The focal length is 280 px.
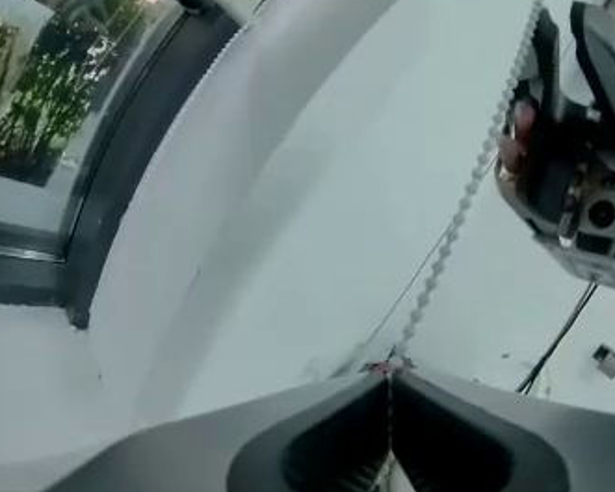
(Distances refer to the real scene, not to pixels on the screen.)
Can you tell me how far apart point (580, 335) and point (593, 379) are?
0.293 metres

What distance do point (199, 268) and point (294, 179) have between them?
0.137 meters

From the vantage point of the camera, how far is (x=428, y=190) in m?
0.583

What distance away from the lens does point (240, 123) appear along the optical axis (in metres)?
0.298

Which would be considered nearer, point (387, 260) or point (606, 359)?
point (387, 260)

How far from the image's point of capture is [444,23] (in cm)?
25.7

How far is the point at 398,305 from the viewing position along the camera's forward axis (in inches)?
47.43

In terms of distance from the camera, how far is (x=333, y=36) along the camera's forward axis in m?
0.246

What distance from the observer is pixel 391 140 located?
0.361 m

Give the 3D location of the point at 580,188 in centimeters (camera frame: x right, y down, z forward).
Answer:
(17.3, -3.8, 12.4)

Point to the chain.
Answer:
[469, 201]

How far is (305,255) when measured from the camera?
415 mm

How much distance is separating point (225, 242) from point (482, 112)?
1.890ft

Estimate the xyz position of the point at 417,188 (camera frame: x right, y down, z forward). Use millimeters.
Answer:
(218, -119, 531)

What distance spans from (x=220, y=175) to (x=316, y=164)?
4.08 inches

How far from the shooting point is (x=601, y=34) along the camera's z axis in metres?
0.058

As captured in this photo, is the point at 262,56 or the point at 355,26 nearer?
the point at 355,26

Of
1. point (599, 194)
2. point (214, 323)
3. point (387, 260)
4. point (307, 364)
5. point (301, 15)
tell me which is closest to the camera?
point (599, 194)
